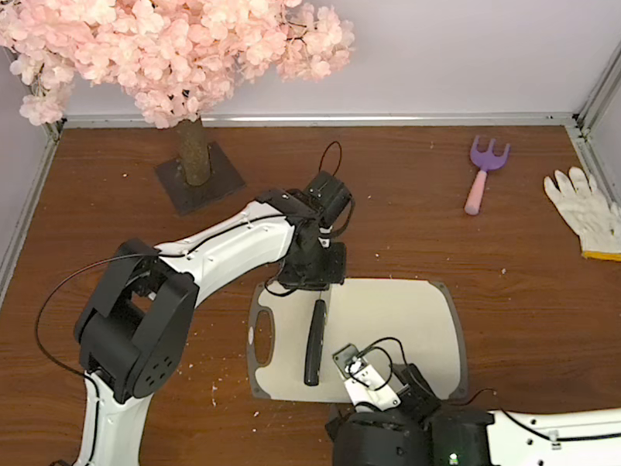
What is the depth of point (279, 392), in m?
0.86
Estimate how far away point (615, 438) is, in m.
0.47
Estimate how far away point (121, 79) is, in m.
0.75
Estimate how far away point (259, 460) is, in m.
0.81
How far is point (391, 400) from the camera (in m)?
0.68
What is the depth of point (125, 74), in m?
0.75
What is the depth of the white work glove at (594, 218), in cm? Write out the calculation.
Real size ≈ 19.6 cm
Endpoints: (568, 175), (620, 262)
Apparent size = sqrt((620 - 568)^2 + (262 - 175)^2) = 101 px
Focal length ≈ 560 px
Depth = focal length * real size / apparent size = 560 * 19.6 / 101 = 108.7 cm
